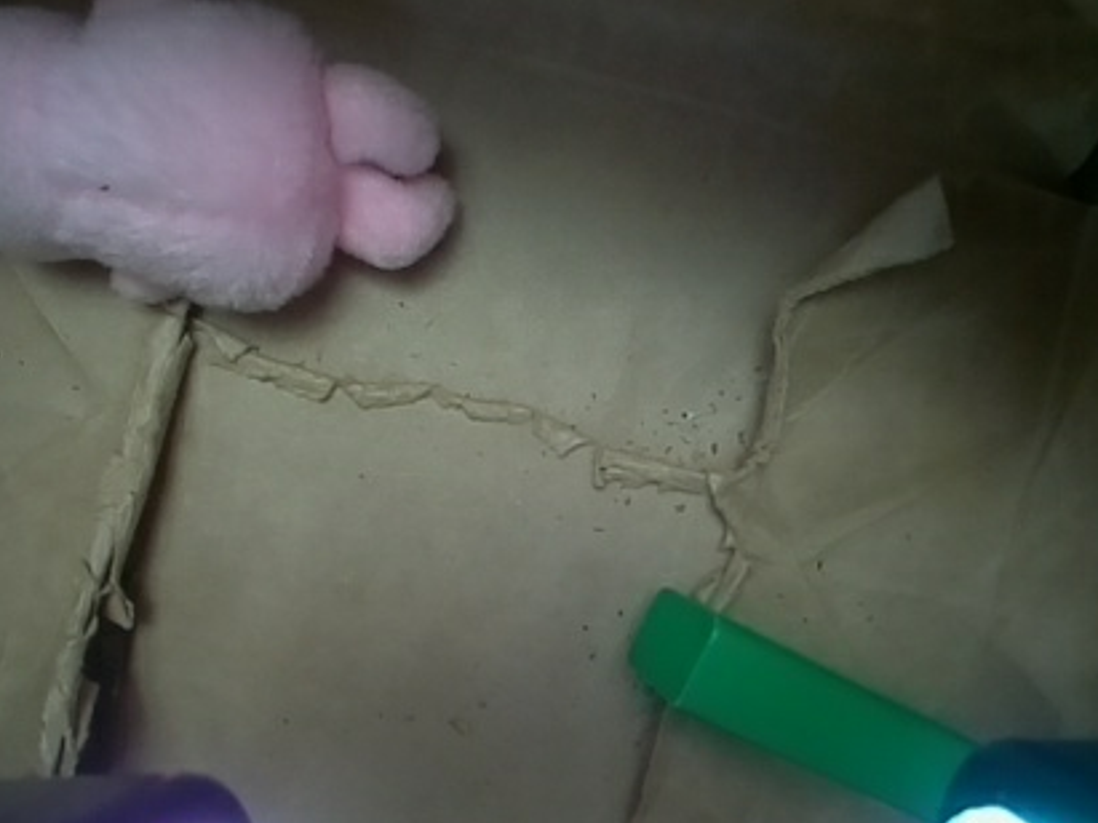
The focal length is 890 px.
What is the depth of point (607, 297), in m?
0.17
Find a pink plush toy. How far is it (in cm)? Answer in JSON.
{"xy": [137, 145], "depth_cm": 11.8}
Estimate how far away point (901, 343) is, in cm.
16.2
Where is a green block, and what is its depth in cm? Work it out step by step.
Pixel: (797, 706)
Opposite edges: (774, 753), (819, 663)
Span in pixels = √((819 − 774)² + (753 − 663)²) = 101 px
Real span ≈ 1.6 cm
Depth = focal length × real span / span in pixels = 890 × 1.6 / 101 = 14.1 cm
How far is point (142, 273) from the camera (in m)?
0.13
